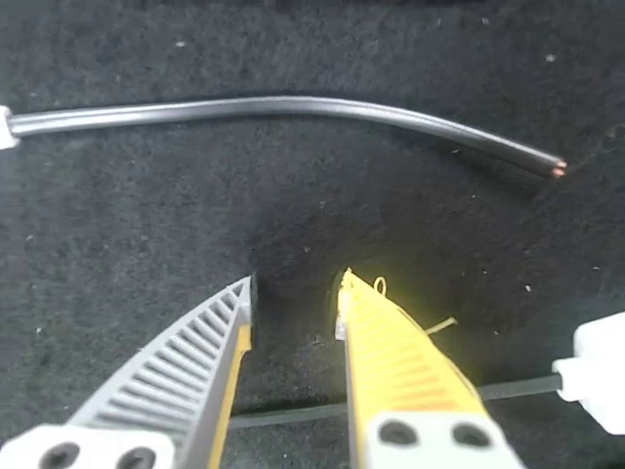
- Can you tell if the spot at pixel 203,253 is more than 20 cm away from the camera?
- No.
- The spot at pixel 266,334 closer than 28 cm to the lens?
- Yes.
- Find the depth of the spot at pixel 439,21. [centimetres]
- 10.9 cm.
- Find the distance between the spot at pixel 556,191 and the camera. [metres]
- 0.121 m.
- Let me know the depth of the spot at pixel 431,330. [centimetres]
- 13.1 cm.
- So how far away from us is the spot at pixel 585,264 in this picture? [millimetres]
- 127 mm.
